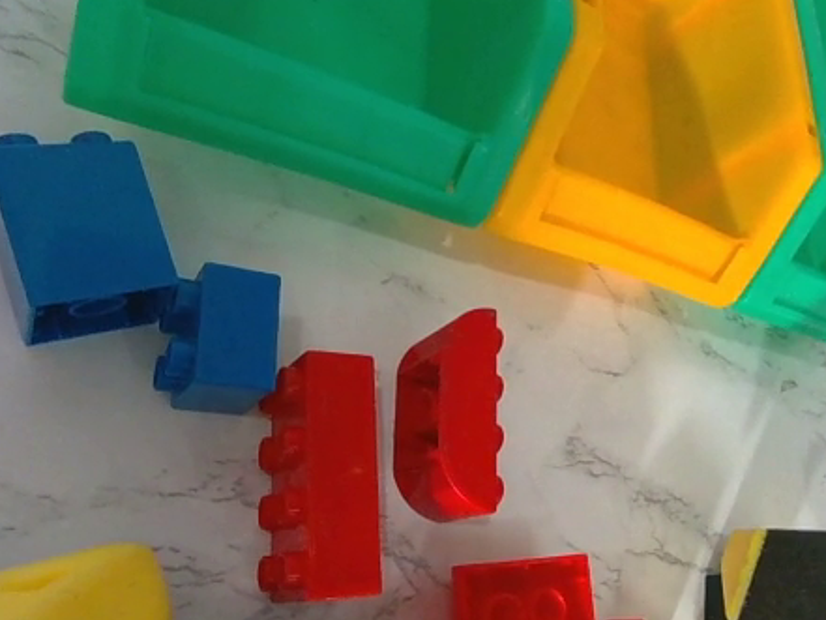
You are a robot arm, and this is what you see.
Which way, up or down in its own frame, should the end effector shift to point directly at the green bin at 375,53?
up
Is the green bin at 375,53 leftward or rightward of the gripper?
left
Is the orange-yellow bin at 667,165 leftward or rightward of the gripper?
right
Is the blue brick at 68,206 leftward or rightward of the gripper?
left
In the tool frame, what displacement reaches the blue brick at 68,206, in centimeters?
left by 10.8 centimeters; up by 2.0 centimeters; forward by 9.3 centimeters
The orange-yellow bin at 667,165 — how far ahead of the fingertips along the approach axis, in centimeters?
roughly 27.3 centimeters
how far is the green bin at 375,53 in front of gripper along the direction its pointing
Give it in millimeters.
roughly 221 millimeters
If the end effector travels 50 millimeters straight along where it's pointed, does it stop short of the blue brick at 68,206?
yes
